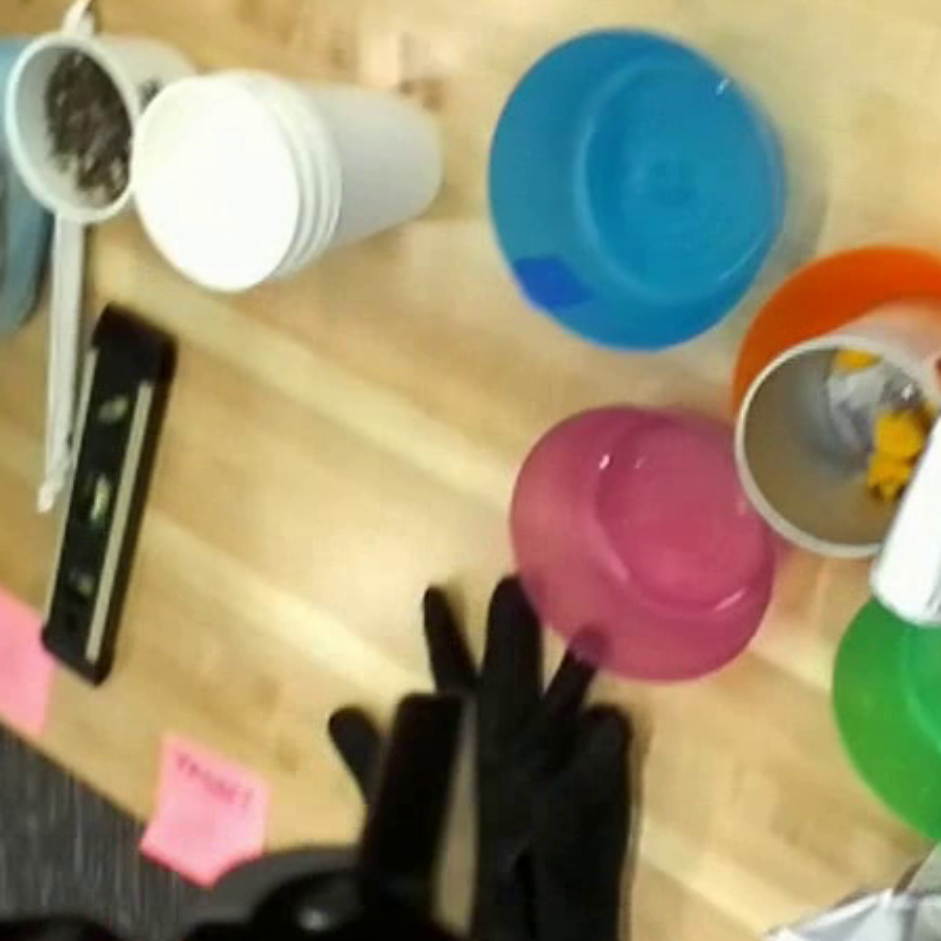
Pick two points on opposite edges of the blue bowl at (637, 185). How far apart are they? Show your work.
Actual span: about 11.4 cm
Edge pixels: (542, 311), (721, 73)
Apparent span = sqrt((721 - 542)^2 + (311 - 73)^2) = 298 px
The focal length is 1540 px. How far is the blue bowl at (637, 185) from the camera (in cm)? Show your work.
Distance from the camera = focal length * actual span / apparent span = 1540 * 11.4 / 298 = 58.9 cm
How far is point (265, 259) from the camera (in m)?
0.574
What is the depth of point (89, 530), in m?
0.803
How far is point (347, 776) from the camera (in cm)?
80.1
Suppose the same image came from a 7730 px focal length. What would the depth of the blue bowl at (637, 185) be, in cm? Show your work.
Distance from the camera = focal length * actual span / apparent span = 7730 * 11.4 / 298 = 295.7 cm
